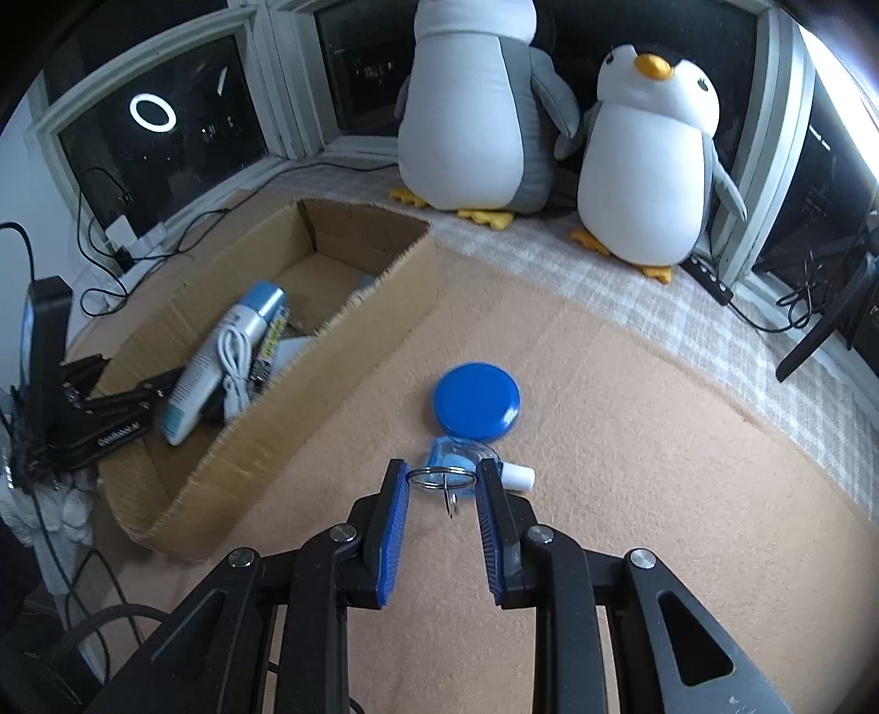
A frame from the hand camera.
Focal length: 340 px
Is the blue round lid broader than 0.08 metres? Reply YES or NO.

NO.

Quick one: is the white cap at x=517, y=477 farther from the lens than the cardboard box at x=178, y=499, or closer?

farther

which direction does the cardboard box at x=178, y=499 need to be dragged to reach the white cap at x=517, y=477, right or left?

right

Going by the image alone, is the blue round lid on the right or the left of the cardboard box at x=178, y=499?

right

Does the cardboard box at x=178, y=499 have to move farther from or closer to the camera to get to the blue round lid?

farther

